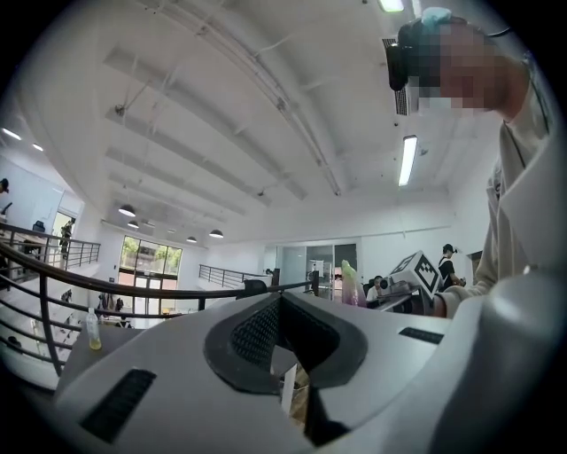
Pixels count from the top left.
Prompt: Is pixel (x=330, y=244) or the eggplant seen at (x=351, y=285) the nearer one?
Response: The eggplant seen at (x=351, y=285)

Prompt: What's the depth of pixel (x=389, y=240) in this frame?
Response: 251 centimeters

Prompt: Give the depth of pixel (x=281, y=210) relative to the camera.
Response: 463 centimeters

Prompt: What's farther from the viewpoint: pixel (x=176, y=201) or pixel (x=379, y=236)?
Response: Pixel (x=176, y=201)

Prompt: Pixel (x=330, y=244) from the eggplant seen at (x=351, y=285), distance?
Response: 514 centimeters

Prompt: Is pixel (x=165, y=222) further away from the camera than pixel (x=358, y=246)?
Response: Yes

